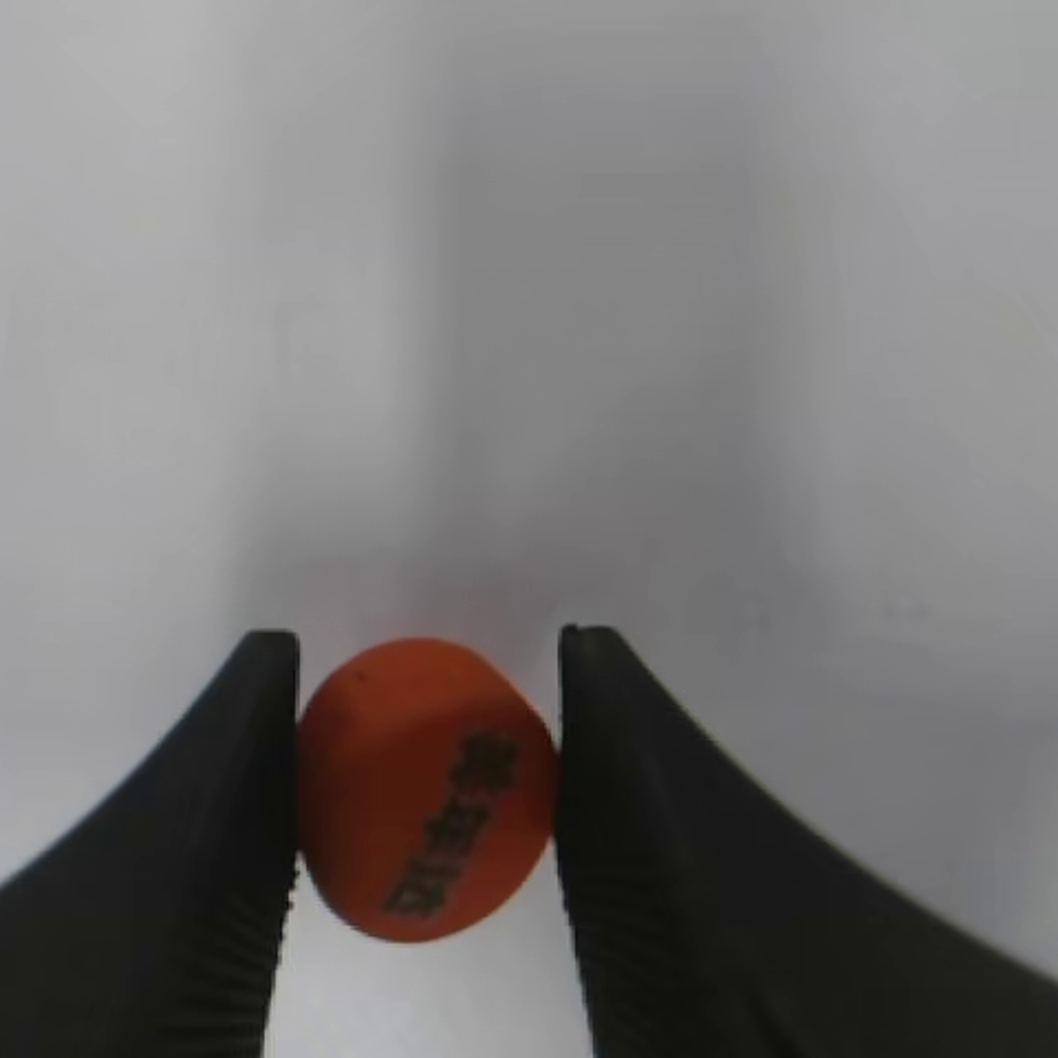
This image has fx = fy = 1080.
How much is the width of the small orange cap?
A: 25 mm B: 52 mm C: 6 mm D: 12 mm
A: 25 mm
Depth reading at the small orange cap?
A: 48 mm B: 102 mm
B: 102 mm
